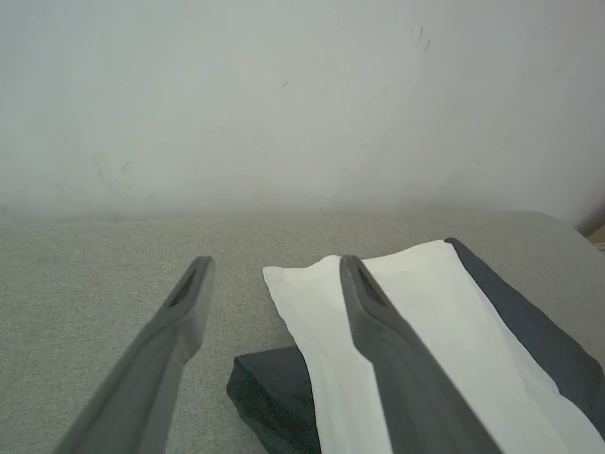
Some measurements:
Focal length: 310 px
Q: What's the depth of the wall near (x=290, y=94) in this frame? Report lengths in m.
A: 0.386 m
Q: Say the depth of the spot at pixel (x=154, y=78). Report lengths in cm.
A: 33.4 cm
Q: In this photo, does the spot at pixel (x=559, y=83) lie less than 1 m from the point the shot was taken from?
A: yes
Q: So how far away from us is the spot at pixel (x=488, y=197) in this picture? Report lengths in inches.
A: 24.6 in
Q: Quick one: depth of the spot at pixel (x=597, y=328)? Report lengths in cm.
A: 38.5 cm
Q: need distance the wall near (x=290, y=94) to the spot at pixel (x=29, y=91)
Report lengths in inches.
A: 11.5 in
